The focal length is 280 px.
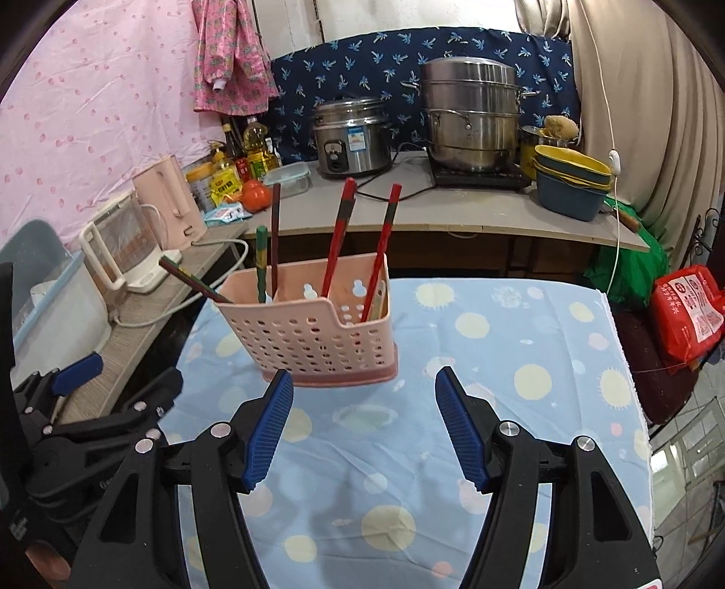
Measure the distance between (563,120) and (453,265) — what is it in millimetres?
597

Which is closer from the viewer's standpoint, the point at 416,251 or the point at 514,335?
the point at 514,335

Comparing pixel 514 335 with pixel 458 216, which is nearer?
pixel 514 335

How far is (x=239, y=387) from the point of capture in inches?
14.16

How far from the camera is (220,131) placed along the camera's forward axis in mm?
859

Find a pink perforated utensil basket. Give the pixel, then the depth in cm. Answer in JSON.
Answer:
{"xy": [312, 335], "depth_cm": 28.0}

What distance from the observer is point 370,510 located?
22.3 cm

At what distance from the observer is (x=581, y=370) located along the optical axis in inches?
11.15

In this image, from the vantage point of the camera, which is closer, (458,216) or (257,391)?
(257,391)

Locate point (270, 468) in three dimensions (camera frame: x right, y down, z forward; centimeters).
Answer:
(-10.7, 18.6, 26.8)

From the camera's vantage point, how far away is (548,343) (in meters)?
0.328

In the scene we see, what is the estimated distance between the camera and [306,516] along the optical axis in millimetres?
223

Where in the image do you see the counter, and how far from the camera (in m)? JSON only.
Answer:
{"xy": [452, 213], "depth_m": 0.582}

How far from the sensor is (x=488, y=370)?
32.0 cm

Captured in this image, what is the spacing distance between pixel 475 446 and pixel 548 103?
110.6 centimetres

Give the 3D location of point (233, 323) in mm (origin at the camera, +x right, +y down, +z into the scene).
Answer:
(-146, 21, 288)

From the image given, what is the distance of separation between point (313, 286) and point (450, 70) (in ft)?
2.030

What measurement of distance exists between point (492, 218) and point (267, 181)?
64.6 centimetres

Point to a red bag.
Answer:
[689, 313]

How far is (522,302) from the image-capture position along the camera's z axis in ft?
1.288
